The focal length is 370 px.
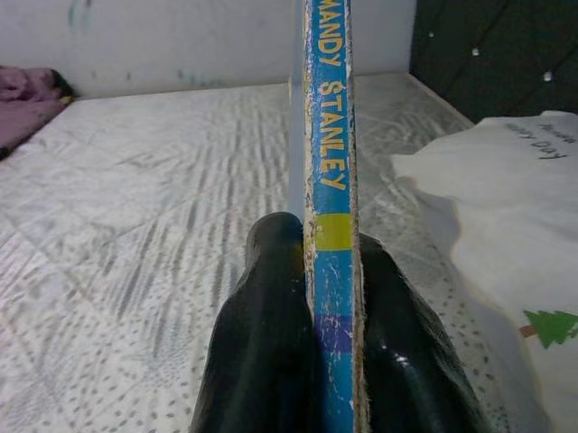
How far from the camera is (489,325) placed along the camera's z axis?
424mm

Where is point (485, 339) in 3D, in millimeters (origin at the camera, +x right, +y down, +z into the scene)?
(235, 152, 441)

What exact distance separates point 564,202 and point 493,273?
11.8 cm

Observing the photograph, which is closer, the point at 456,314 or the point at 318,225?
the point at 318,225

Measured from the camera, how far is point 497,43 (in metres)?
0.84

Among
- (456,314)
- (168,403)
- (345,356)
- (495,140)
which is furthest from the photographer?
(495,140)

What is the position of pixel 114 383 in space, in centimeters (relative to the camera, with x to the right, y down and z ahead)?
(-21.4, 20.6, 44.1)

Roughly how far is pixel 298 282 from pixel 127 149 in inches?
39.77

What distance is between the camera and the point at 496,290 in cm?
41.8

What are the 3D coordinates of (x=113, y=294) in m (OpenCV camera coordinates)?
(-0.271, 0.123, 0.557)

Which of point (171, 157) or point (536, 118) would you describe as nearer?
point (536, 118)

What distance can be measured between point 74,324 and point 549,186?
660 mm

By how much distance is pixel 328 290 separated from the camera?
6.4 cm

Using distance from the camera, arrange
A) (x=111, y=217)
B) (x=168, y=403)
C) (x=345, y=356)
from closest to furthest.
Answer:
(x=345, y=356)
(x=168, y=403)
(x=111, y=217)

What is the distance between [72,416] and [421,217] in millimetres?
592

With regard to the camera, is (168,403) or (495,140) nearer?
(168,403)

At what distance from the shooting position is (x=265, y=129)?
3.313ft

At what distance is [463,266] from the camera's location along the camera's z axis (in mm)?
477

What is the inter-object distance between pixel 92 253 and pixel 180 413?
353 mm

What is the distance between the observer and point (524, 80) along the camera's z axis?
2.512 feet

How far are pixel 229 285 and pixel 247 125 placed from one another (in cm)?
60.2

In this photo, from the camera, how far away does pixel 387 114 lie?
3.440 ft

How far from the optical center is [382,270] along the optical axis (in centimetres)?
7.4
